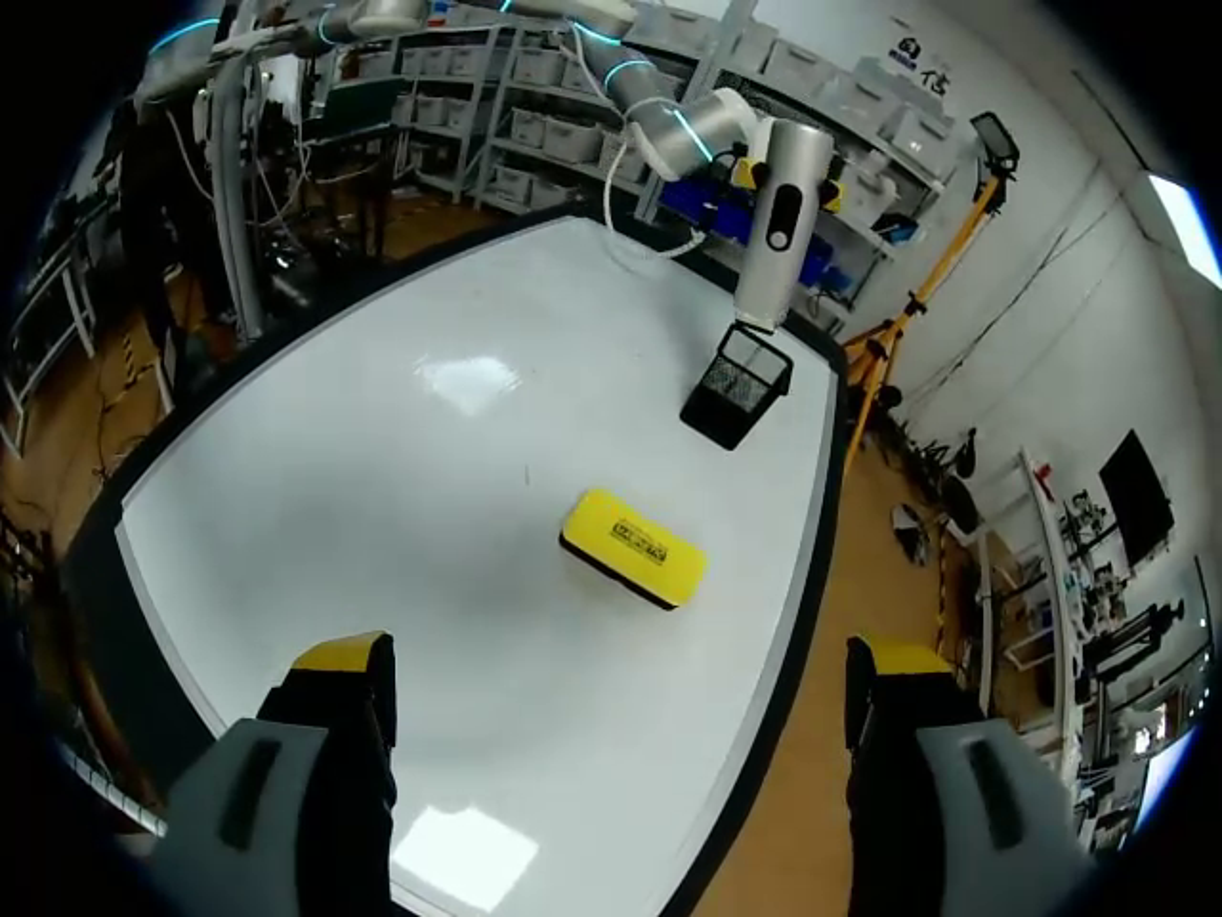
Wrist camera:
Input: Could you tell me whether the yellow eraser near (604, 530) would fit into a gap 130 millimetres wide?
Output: Yes
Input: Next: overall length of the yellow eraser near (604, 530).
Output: Approximately 109 millimetres
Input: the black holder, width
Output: Approximately 71 millimetres
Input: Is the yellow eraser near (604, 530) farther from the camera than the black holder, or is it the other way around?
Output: The black holder
